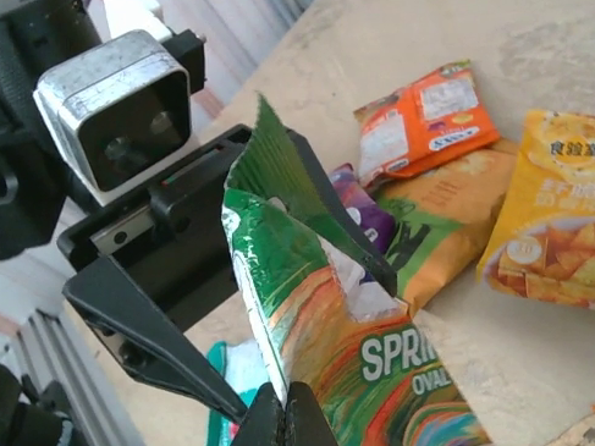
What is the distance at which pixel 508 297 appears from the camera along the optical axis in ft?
1.172

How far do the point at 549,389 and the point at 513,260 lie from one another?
0.084 metres

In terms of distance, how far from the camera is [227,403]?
149 millimetres

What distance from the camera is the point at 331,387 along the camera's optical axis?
110mm

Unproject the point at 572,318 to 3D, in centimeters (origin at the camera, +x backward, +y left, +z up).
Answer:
(-32.4, -18.4, -6.4)

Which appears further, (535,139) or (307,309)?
(535,139)

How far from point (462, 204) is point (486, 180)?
0.092 feet

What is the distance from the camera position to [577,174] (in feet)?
1.135

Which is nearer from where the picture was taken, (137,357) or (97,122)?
(97,122)

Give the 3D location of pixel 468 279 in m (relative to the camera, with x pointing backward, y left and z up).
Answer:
(-0.385, -0.136, -0.045)

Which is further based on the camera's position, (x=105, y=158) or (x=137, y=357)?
(x=137, y=357)

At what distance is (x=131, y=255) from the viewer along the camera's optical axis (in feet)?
0.659

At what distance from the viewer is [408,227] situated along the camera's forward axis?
0.395 m

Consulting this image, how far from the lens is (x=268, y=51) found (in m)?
0.940

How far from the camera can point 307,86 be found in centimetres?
72.3

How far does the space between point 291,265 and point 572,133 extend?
1.081 ft

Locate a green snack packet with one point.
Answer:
(380, 359)

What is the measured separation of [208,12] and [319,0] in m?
0.202
